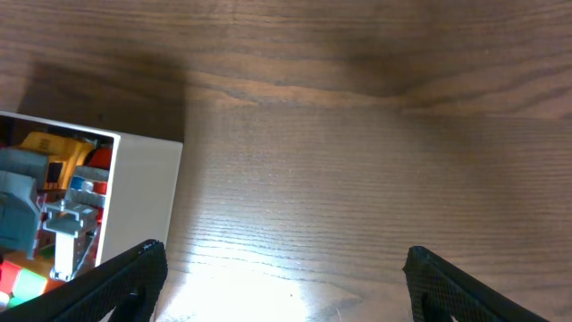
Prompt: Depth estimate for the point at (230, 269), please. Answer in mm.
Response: 285

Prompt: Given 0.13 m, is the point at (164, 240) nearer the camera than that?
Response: no

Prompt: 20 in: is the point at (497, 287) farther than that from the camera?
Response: no

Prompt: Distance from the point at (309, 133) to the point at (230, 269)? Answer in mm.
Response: 154

